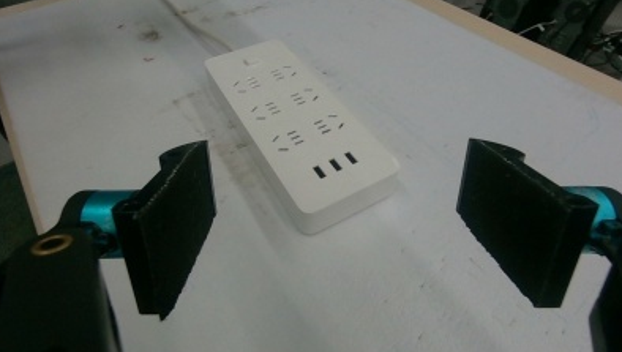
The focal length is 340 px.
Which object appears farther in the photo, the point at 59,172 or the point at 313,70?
the point at 313,70

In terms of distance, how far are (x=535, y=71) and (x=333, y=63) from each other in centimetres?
22.8

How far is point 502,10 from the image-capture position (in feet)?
4.692

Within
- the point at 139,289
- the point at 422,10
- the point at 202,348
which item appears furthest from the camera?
the point at 422,10

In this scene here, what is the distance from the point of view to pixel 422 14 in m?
0.472

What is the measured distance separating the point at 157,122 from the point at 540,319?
0.348 m

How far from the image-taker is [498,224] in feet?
0.308

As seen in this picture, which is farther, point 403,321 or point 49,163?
point 49,163

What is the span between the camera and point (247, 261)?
240 millimetres

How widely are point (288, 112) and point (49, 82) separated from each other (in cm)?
28.3

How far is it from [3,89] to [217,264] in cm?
33.2

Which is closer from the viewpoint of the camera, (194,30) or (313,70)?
(313,70)

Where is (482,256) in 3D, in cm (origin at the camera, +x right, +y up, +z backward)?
(12.2, -5.7, -24.3)

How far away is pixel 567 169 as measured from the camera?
29.5 cm

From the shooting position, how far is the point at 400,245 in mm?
249

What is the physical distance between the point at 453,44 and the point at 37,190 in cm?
46.0

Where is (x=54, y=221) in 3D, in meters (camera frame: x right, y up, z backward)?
(-0.198, -0.035, -0.261)

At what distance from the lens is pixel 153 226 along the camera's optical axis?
75 mm

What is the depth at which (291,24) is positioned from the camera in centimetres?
45.5

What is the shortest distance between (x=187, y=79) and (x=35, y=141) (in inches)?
6.05

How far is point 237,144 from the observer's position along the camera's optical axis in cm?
31.3

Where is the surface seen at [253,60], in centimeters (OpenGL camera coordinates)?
(-5.8, 11.6, -34.7)

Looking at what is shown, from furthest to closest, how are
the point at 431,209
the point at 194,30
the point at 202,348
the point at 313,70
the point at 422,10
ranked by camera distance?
the point at 422,10 > the point at 194,30 > the point at 313,70 > the point at 431,209 > the point at 202,348
